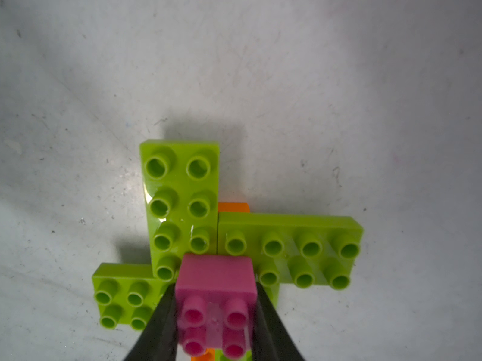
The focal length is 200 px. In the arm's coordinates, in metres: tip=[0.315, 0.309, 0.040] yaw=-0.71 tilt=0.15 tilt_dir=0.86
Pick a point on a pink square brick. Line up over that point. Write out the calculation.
Pink square brick: pixel (217, 281)
Going straight down, the gripper lands at: (218, 296)
Gap right in the picture ~ -0.001 m
Gap up in the picture ~ 0.018 m
Picture right, in the arm's axes = (cos(yaw), sin(yaw)) = (cos(-0.71), sin(-0.71)) = (0.758, -0.652)
Picture up, in the arm's axes = (-sin(yaw), cos(yaw)) = (0.652, 0.758)
Move = gap right * picture right + gap up * picture up = -0.001 * (0.758, -0.652) + 0.018 * (0.652, 0.758) = (0.011, 0.014) m
New position = tip + move = (0.315, 0.309) + (0.011, 0.014) = (0.326, 0.323) m
Distance to move = sqrt(0.011**2 + 0.014**2) = 0.018 m
Lined up to begin with (within 0.02 m)? 0.018 < 0.02, so yes
